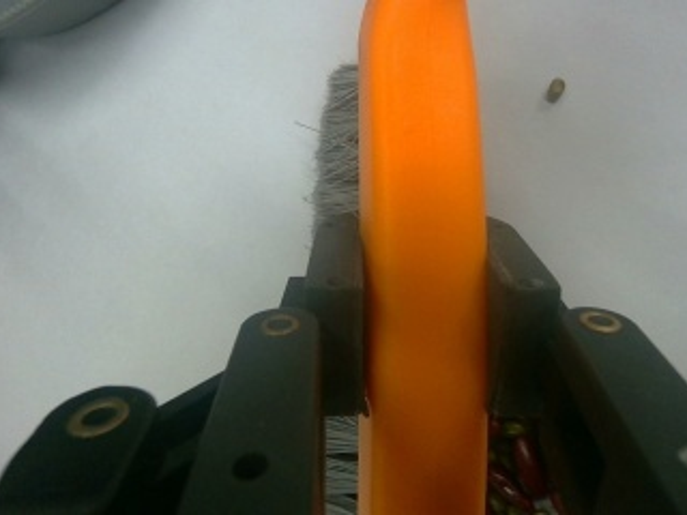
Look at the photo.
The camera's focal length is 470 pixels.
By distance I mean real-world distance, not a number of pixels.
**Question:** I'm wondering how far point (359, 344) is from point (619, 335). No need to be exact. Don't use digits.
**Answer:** thirty-nine millimetres

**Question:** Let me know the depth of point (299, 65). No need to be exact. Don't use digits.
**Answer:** one hundred sixty-one millimetres

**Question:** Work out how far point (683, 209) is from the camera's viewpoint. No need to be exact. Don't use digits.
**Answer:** one hundred eleven millimetres

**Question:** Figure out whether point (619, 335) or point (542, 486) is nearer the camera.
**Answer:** point (619, 335)

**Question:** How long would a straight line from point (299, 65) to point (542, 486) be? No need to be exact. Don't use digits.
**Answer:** one hundred forty-four millimetres

